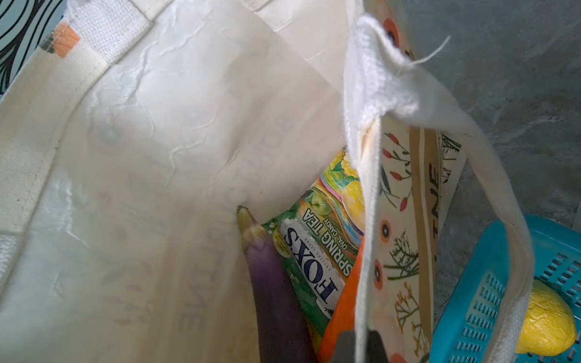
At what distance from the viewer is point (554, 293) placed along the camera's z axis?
0.751 feet

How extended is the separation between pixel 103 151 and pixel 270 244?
147mm

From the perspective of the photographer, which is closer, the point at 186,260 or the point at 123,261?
the point at 123,261

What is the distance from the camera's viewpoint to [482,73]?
355mm

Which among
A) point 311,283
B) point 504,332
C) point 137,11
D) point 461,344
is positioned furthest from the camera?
point 311,283

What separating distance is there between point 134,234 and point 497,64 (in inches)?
16.31

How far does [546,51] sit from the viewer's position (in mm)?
319

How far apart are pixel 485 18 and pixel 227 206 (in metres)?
0.387

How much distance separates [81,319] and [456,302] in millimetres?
256

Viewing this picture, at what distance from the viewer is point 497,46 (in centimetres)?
35.4

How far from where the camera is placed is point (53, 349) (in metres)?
0.238

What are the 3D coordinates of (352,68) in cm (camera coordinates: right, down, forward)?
(1.9, -3.2, 9.3)

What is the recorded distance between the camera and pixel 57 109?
23.1cm

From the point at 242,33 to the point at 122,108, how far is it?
0.317ft

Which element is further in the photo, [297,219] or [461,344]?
[297,219]

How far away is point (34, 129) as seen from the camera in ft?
0.750

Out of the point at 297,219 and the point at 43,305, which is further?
the point at 297,219

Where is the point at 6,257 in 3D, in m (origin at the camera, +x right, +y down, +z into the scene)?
(-0.158, 0.039, 0.226)

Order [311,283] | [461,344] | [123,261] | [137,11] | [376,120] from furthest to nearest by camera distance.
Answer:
[311,283] → [123,261] → [461,344] → [137,11] → [376,120]

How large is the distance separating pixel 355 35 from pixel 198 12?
0.497 ft

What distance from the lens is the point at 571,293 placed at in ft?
0.753

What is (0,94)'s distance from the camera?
49.2 cm

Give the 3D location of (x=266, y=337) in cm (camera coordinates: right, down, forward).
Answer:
(-1.6, 11.9, 28.0)
